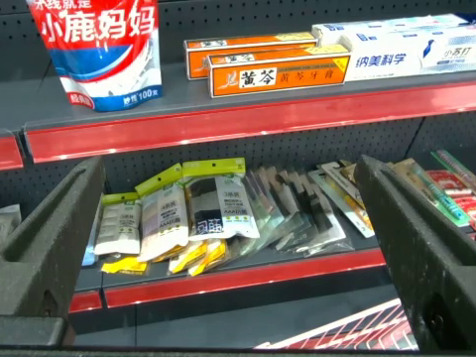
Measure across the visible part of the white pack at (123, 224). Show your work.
Real span ≈ 8.6 cm
Opposite edges: (100, 224), (139, 224)
Span in pixels = 139 - 100 = 39 px
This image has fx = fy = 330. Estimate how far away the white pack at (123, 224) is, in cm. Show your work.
Distance = focal length · real span / span in pixels = 330 · 8.6 / 39 = 72.8 cm
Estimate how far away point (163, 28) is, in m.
0.66
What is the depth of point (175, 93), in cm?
43.6
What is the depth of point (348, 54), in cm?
40.8
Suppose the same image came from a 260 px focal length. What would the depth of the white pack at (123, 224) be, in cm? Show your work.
Distance = focal length · real span / span in pixels = 260 · 8.6 / 39 = 57.3 cm
